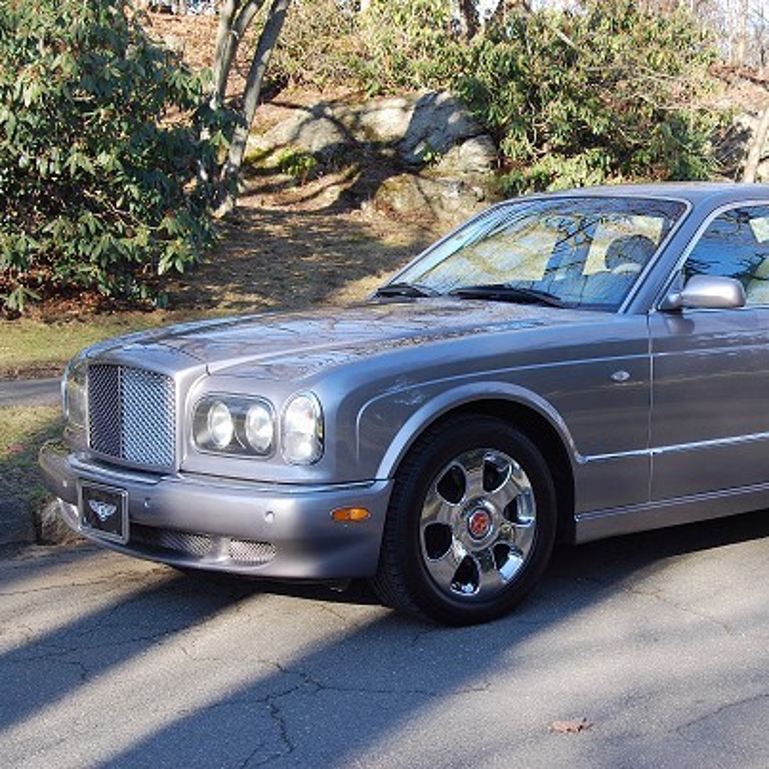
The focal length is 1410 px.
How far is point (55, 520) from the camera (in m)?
6.488
